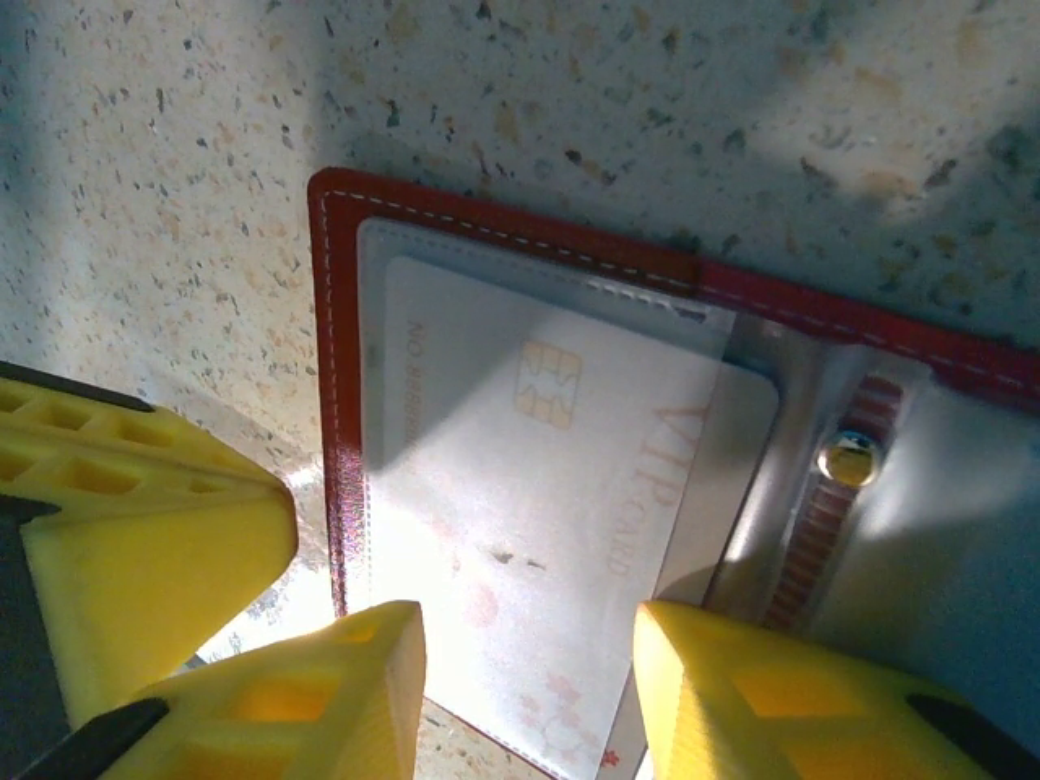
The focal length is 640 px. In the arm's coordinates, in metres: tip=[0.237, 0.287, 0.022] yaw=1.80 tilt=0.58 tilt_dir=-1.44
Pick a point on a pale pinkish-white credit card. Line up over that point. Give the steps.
Pale pinkish-white credit card: at (553, 488)
Where the gripper would land: (558, 602)
Error right in the image: about 0.000 m
Error up in the image: about 0.021 m
Image right, in the arm's axes = (cos(yaw), sin(yaw)) = (cos(1.80), sin(1.80)) = (-0.227, 0.974)
Image up, in the arm's axes = (-sin(yaw), cos(yaw)) = (-0.974, -0.227)
Move = error right * image right + error up * image up = 0.000 * (-0.227, 0.974) + 0.021 * (-0.974, -0.227) = (-0.020, -0.005) m
Target = tip + move = (0.237, 0.287) + (-0.020, -0.005) = (0.217, 0.282) m
Distance to move = sqrt((-0.020)^2 + (-0.005)^2) = 0.021 m
Lined up to begin with (within 0.02 m)? 0.021 >= 0.02, so no
